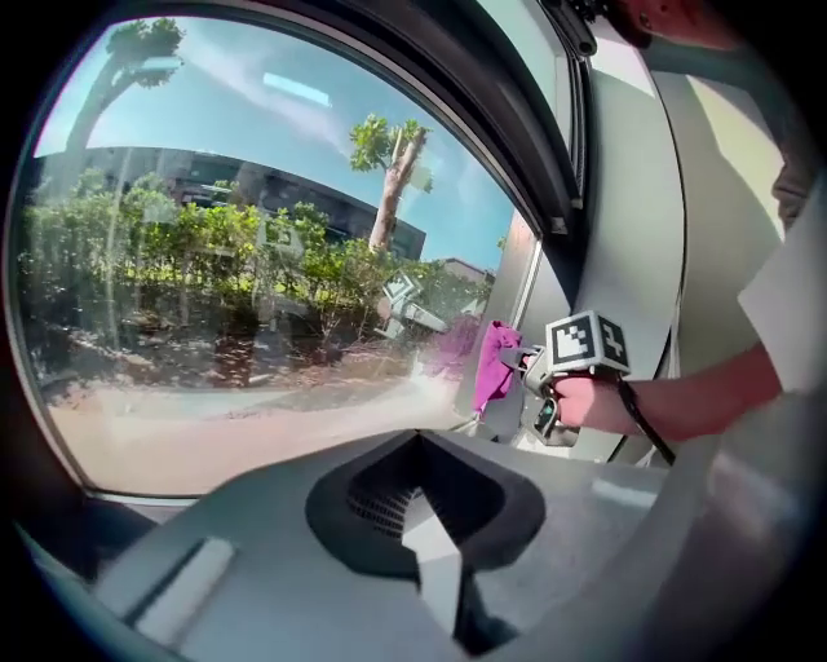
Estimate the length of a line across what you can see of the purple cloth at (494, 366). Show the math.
Real span ≈ 14.7 cm
Endpoints: (486, 403), (505, 325)
Span in the image = sqrt((505 - 486)^2 + (403 - 325)^2) = 80 px
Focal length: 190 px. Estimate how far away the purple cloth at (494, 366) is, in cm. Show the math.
Distance from the camera = focal length * real span / span in the image = 190 * 14.7 / 80 = 34.9 cm
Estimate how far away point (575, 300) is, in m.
0.40
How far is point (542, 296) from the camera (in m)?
0.45
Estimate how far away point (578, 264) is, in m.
0.39
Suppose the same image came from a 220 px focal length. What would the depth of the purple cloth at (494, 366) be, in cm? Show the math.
Distance from the camera = focal length * real span / span in the image = 220 * 14.7 / 80 = 40.4 cm
